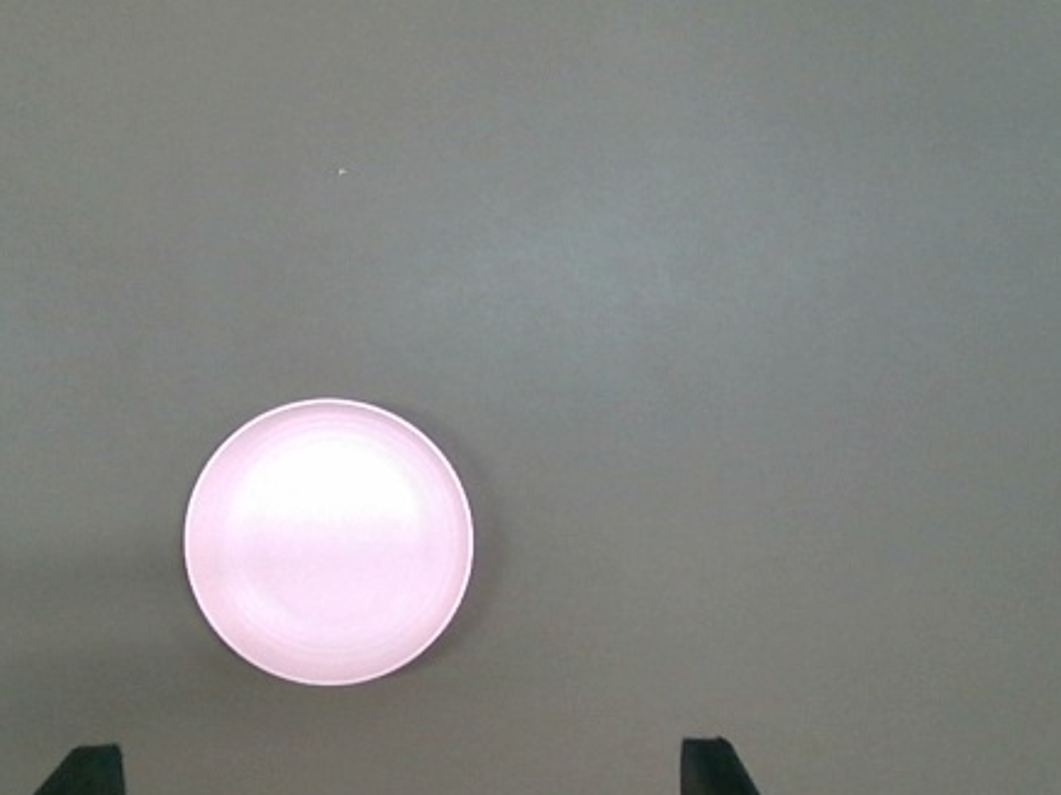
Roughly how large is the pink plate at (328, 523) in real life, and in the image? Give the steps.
Real size ≈ 19.6 cm
Opposite edges: (186, 542), (471, 542)
Size in the image = 471 − 186 = 285 px
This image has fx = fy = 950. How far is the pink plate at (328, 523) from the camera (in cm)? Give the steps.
Depth = focal length × real size / size in the image = 950 × 19.6 / 285 = 65.3 cm
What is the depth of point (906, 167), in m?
0.666
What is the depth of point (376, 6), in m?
0.658
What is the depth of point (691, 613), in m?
0.673
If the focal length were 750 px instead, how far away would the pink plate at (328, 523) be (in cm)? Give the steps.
Depth = focal length × real size / size in the image = 750 × 19.6 / 285 = 51.6 cm
